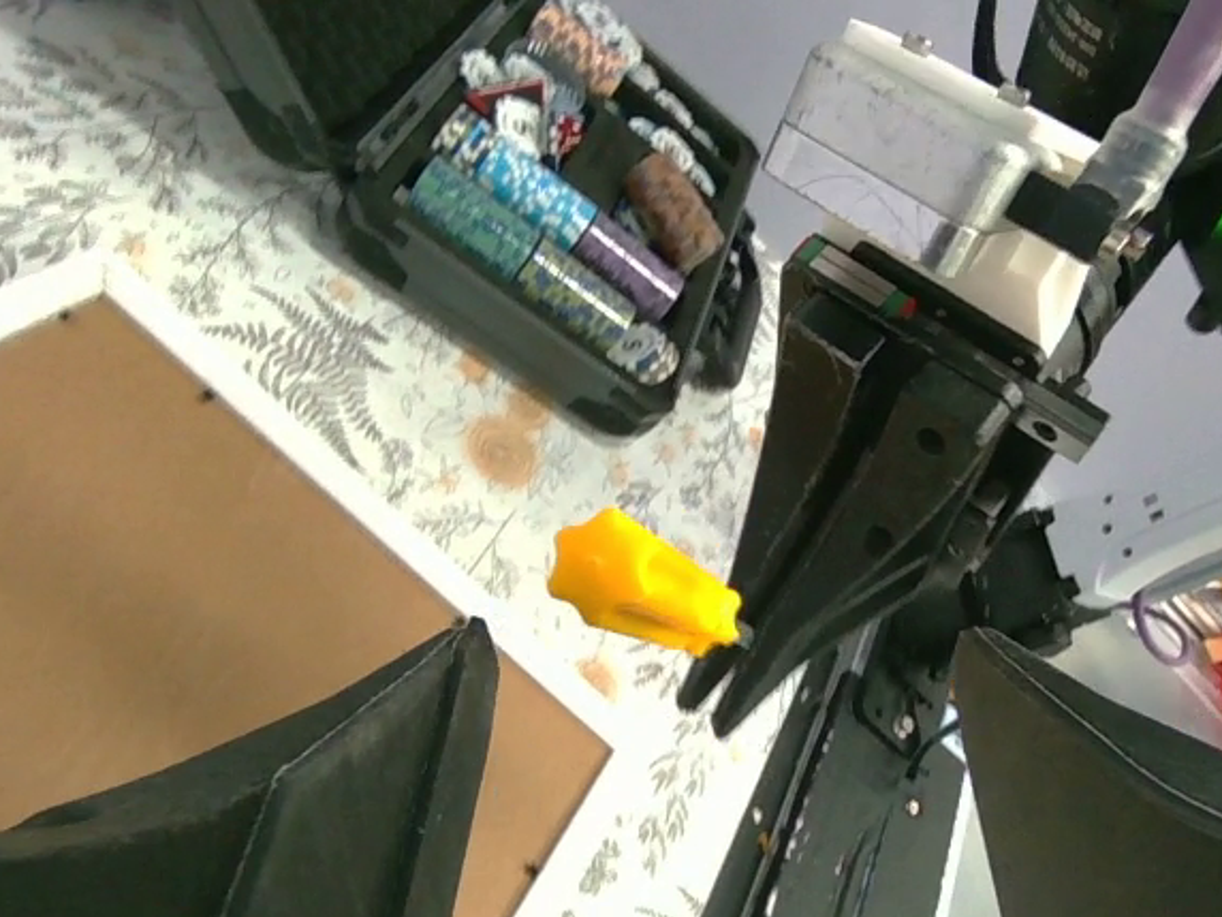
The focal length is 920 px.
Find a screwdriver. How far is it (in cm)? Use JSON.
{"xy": [635, 586], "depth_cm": 13.2}
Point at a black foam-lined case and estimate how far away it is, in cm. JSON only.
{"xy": [338, 84], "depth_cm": 47.4}
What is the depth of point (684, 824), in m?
0.49
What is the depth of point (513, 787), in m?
0.42
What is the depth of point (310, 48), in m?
0.45
